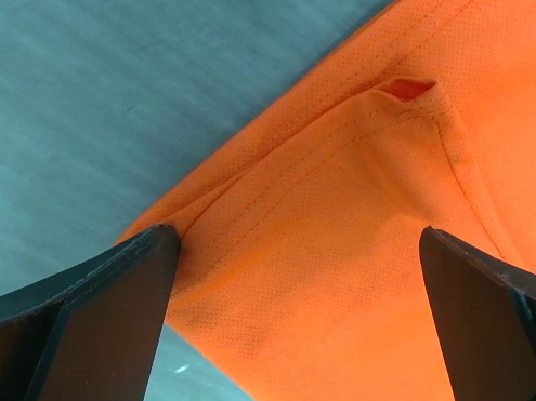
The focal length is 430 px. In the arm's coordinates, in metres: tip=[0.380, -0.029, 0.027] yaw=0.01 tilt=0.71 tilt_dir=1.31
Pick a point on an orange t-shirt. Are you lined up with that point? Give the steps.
Orange t-shirt: pixel (483, 115)
Going straight down, the gripper lands at: (291, 231)
Offset right in the picture ≈ 0.076 m
Offset up in the picture ≈ 0.043 m
Picture right, in the arm's axes = (cos(yaw), sin(yaw)) = (cos(0.01), sin(0.01)) = (1.000, 0.010)
Picture up, in the arm's axes = (-sin(yaw), cos(yaw)) = (-0.010, 1.000)
Move = offset right · picture right + offset up · picture up = 0.076 · (1.000, 0.010) + 0.043 · (-0.010, 1.000) = (0.076, 0.044) m
New position = tip + move = (0.380, -0.029) + (0.076, 0.044) = (0.456, 0.015) m
Length of the move = √(0.076² + 0.044²) = 0.088 m
Lined up (within 0.02 m)? 0.088 ≥ 0.02, so no
